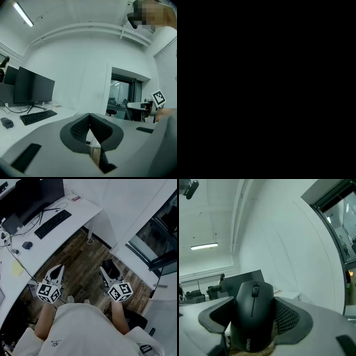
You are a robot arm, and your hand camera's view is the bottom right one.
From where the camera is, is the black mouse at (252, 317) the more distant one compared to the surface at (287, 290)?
No

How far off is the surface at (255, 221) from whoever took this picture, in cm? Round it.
It's about 141 cm away.

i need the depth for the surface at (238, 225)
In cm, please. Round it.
Looks like 169 cm.

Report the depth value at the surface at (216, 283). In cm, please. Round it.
The depth is 294 cm.

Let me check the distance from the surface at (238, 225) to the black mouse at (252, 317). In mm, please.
I get 2331 mm.

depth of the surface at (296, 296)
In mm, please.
Maybe 765 mm.

